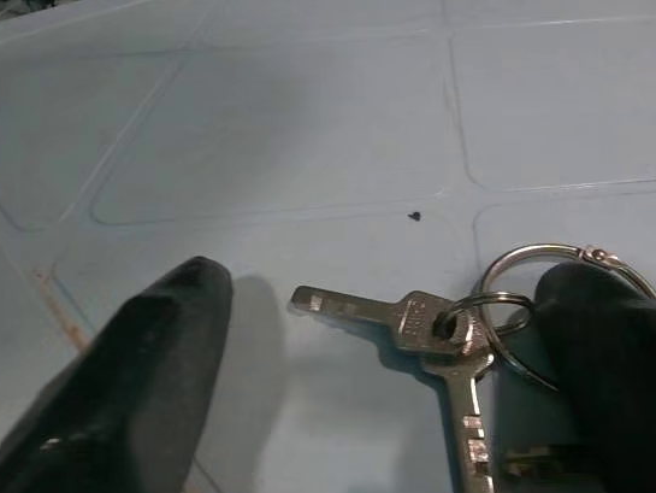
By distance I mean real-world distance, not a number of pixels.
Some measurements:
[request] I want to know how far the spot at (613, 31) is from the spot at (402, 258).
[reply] approx 162 mm
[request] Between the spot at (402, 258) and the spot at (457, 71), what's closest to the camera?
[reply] The spot at (402, 258) is closer.
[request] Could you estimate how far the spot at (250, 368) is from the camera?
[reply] That's 99 mm.
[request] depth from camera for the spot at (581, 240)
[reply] Looks like 117 mm.
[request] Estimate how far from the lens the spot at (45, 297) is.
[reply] The spot at (45, 297) sits about 117 mm away.
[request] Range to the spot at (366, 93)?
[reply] It's 175 mm away.
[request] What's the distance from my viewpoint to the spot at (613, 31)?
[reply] Looks like 202 mm.
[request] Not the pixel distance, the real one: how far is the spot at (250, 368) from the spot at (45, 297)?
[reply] Estimated: 55 mm.
